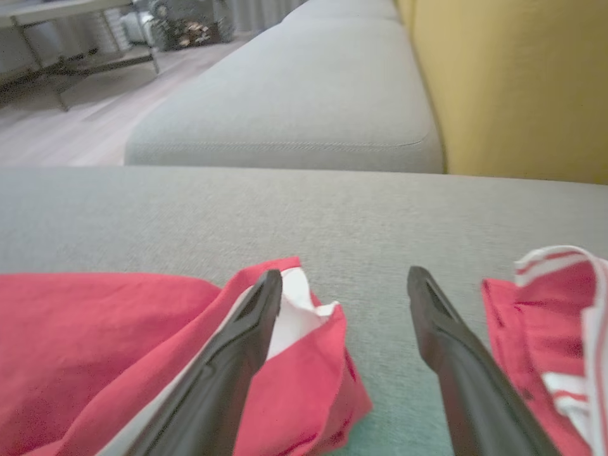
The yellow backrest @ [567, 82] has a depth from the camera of 0.318 m.
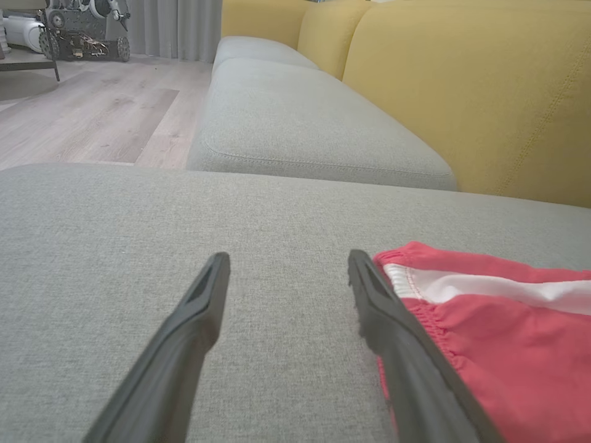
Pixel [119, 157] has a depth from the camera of 1.163 m.
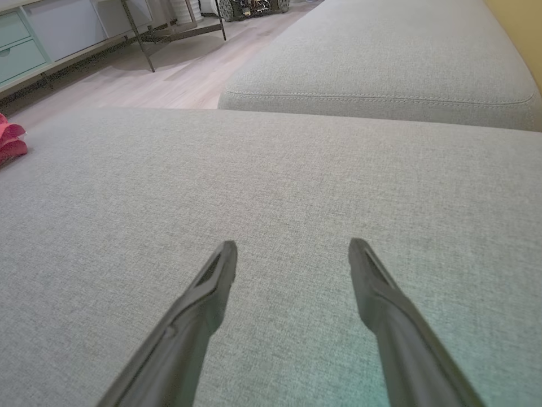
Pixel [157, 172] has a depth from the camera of 0.268 m.
